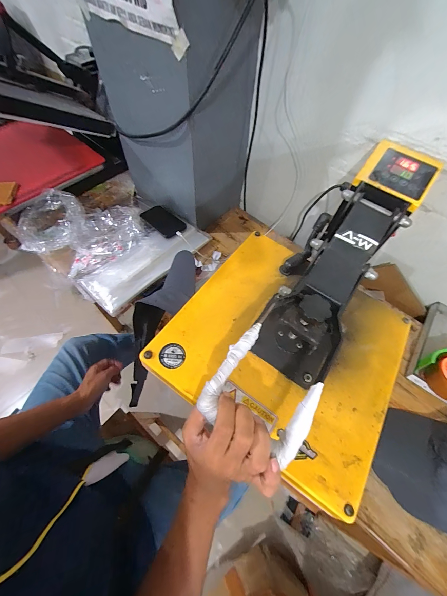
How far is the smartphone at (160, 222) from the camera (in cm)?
78.8
